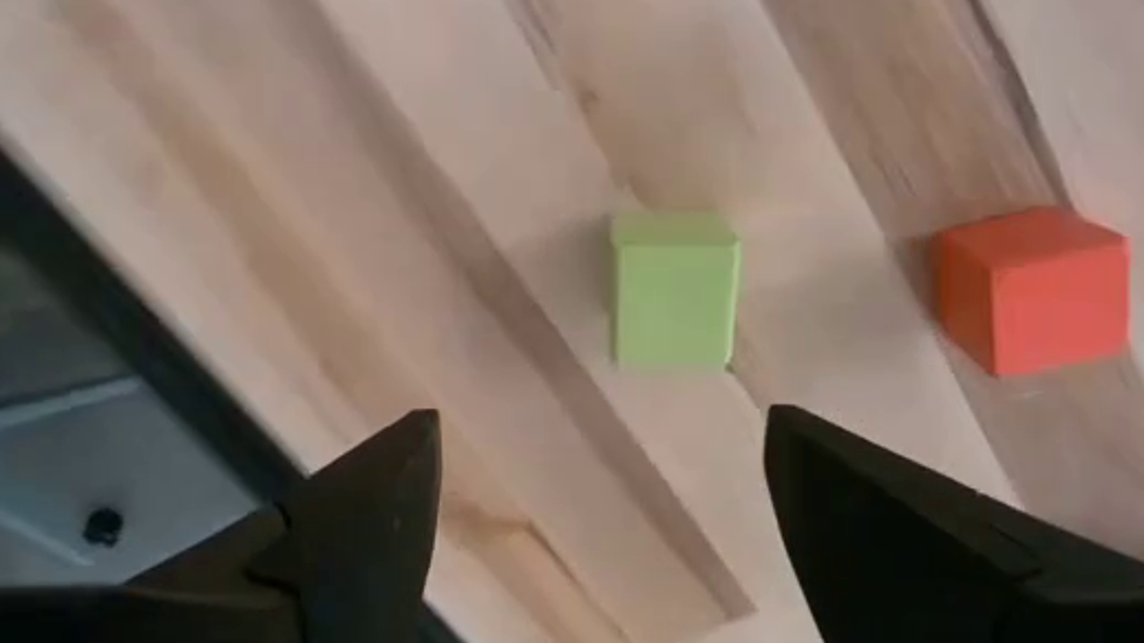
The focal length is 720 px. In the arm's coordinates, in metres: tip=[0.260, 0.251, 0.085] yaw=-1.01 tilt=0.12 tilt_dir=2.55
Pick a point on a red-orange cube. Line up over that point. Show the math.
Red-orange cube: at (1032, 266)
Where the gripper would land: (619, 288)
Error right in the picture ≈ 0.092 m
Error up in the picture ≈ 0.008 m
Picture right, in the arm's axes = (cos(yaw), sin(yaw)) = (cos(-1.01), sin(-1.01)) = (0.532, -0.847)
Picture up, in the arm's axes = (-sin(yaw), cos(yaw)) = (0.847, 0.532)
Move = error right · picture right + error up · picture up = 0.092 · (0.532, -0.847) + 0.008 · (0.847, 0.532) = (0.056, -0.074) m
Goal = tip + move = (0.260, 0.251) + (0.056, -0.074) = (0.316, 0.177) m
Distance to move = √(0.056² + (-0.074)²) = 0.093 m
Lined up already (within 0.02 m)? 0.093 ≥ 0.02, so no
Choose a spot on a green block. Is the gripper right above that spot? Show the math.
Green block: at (674, 246)
Where the gripper would land: (619, 288)
Error right in the picture ≈ 0.012 m
Error up in the picture ≈ 0.011 m
Picture right, in the arm's axes = (cos(yaw), sin(yaw)) = (cos(-1.01), sin(-1.01)) = (0.532, -0.847)
Picture up, in the arm's axes = (-sin(yaw), cos(yaw)) = (0.847, 0.532)
Move = error right · picture right + error up · picture up = 0.012 · (0.532, -0.847) + 0.011 · (0.847, 0.532) = (0.016, -0.004) m
Goal = tip + move = (0.260, 0.251) + (0.016, -0.004) = (0.276, 0.247) m
Distance to move = √(0.016² + (-0.004)²) = 0.016 m
Lined up (within 0.02 m)? 0.016 < 0.02, so yes
